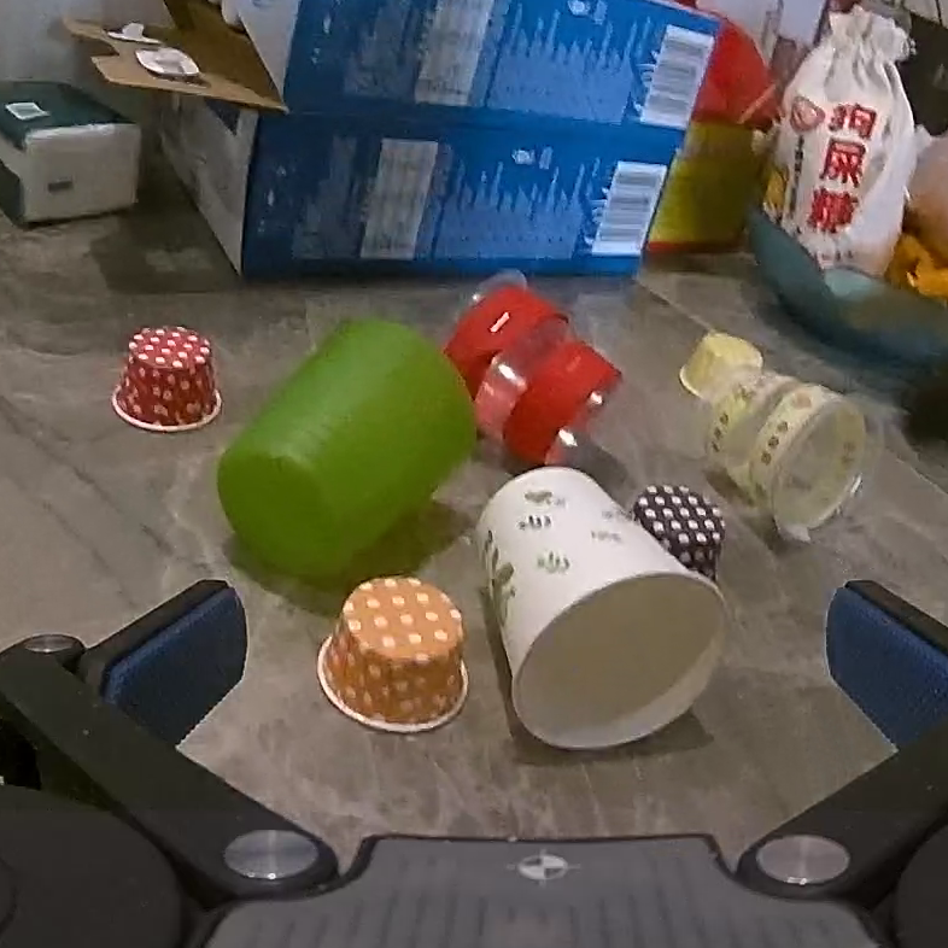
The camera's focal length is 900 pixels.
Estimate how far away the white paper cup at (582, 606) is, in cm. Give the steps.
True size ~ 6.7 cm
Edge pixels: (493, 626), (708, 578)
Size in pixels = sqrt((708 - 493)**2 + (626 - 578)**2) = 220 px
Depth = focal length * true size / size in pixels = 900 * 6.7 / 220 = 27.4 cm
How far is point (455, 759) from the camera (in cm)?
26.2
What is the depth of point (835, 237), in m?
0.59
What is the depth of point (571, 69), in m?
0.56
